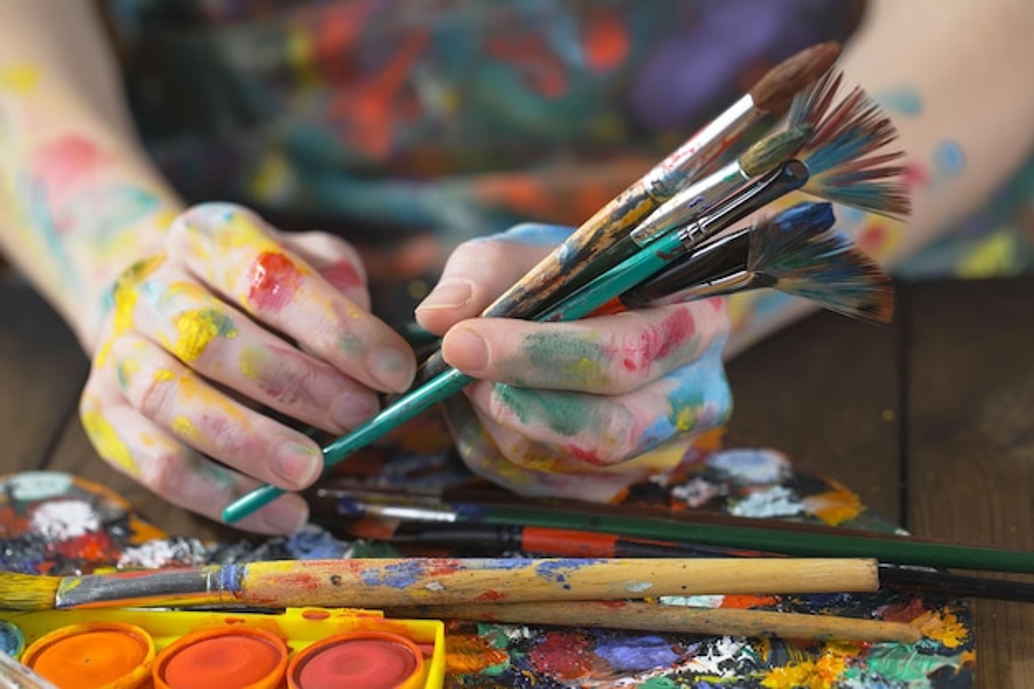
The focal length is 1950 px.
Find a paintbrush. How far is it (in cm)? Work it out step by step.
Pixel: (565, 309)
Edges: (223, 517), (803, 166)
Size in pixels = √((803 - 223)² + (517 - 166)²) = 678 px
Real size ≈ 18.9 cm
Distance from the camera = focal length · real size / size in pixels = 1950 · 18.9 / 678 = 54.4 cm
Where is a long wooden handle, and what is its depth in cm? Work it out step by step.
Pixel: (539, 579)
Edges: (241, 584), (876, 574)
Size in pixels = √((876 - 241)² + (584 - 574)²) = 635 px
Real size ≈ 17.6 cm
Distance from the camera = focal length · real size / size in pixels = 1950 · 17.6 / 635 = 54.0 cm
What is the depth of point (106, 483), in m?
0.67
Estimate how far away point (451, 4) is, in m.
0.81
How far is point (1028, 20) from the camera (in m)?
0.78
